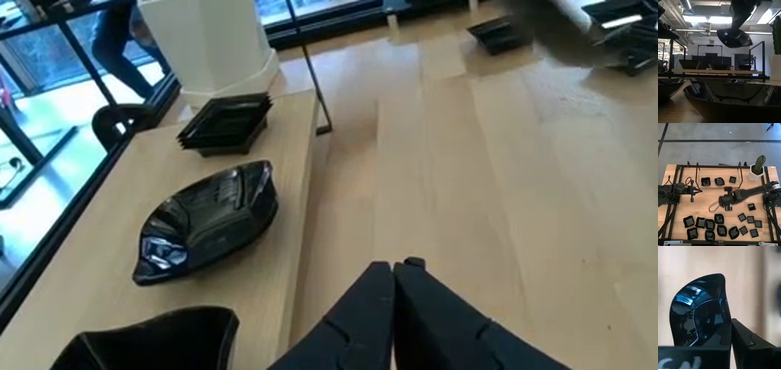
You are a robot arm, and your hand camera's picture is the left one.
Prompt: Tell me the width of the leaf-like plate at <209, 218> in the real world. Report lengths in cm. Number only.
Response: 9.2

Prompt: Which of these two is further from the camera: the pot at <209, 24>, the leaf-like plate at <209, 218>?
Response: pot

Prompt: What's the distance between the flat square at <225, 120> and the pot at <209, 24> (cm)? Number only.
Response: 18.9

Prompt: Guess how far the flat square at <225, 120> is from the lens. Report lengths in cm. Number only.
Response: 39.8

